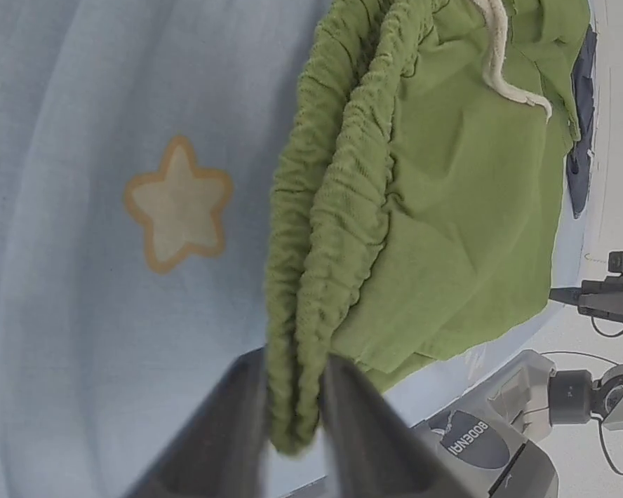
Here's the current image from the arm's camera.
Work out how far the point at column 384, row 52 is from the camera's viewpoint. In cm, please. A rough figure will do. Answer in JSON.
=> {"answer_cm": 10}
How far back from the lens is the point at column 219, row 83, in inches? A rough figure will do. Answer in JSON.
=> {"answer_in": 4}
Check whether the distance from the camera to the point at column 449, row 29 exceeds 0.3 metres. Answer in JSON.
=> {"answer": false}
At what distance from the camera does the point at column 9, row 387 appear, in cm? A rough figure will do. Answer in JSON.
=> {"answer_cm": 8}
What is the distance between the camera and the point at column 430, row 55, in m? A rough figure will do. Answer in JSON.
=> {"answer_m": 0.13}
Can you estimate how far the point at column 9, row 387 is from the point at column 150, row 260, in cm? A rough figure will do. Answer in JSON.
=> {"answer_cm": 5}
